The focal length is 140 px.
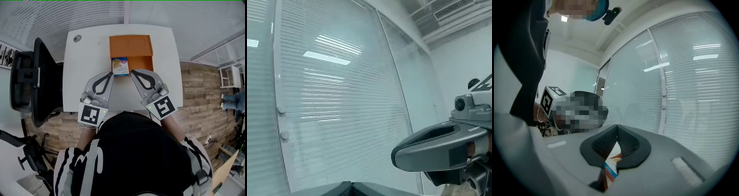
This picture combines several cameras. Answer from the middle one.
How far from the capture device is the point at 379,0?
1780 millimetres

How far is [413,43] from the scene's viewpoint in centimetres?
237.0

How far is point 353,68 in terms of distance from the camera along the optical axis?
89.2cm

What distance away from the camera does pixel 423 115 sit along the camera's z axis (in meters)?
1.599

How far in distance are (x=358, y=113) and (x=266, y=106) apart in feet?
1.607

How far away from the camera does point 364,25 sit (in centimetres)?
120.5

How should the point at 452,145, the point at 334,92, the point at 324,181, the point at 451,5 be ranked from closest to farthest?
the point at 452,145 → the point at 324,181 → the point at 334,92 → the point at 451,5

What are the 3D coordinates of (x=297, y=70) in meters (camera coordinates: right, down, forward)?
(-0.327, -0.133, 0.588)

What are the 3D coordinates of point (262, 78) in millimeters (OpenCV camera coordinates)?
(-426, -93, 465)

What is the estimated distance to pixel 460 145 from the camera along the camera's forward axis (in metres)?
0.105

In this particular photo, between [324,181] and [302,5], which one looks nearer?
[324,181]

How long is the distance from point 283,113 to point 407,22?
9.115ft

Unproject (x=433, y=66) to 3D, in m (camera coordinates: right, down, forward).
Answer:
(1.440, -0.712, 3.081)

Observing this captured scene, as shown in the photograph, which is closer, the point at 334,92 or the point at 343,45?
the point at 334,92

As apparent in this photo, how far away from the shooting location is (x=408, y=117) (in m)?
1.269

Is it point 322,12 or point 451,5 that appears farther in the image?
point 451,5

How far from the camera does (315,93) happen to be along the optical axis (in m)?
0.627

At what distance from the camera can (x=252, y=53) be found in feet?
1.502

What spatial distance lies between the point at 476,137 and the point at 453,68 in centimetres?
348.7

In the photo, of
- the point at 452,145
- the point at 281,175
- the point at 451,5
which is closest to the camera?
the point at 452,145

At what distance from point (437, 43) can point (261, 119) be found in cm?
384.6

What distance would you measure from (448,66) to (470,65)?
0.493m

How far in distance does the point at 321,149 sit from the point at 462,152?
56.7 centimetres
